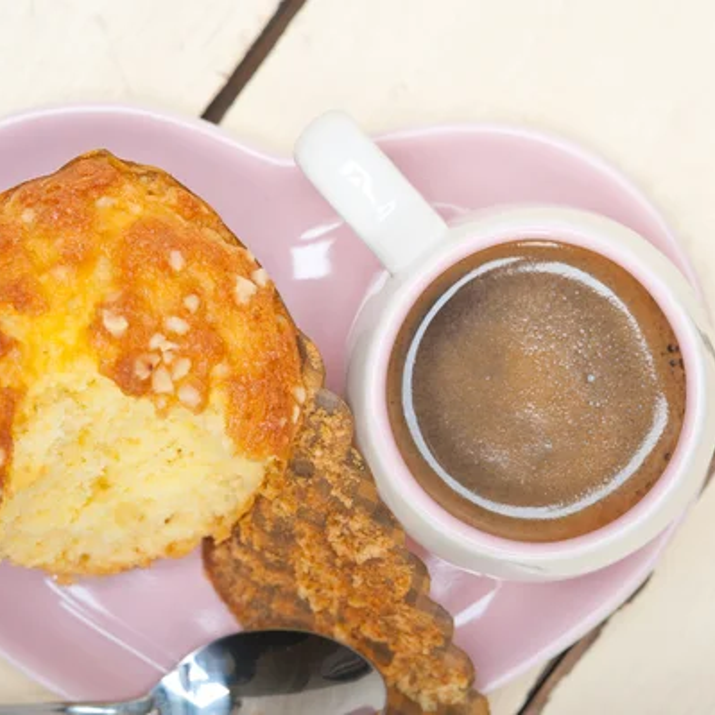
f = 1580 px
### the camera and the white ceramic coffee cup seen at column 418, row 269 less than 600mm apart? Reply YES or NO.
YES.

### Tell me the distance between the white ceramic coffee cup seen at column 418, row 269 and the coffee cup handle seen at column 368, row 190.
16mm.

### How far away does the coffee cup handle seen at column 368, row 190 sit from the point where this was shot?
255mm.

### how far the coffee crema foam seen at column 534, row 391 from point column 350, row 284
41mm.

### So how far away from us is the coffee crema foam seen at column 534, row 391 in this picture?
271mm.

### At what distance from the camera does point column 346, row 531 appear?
283mm.

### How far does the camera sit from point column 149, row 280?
256mm.

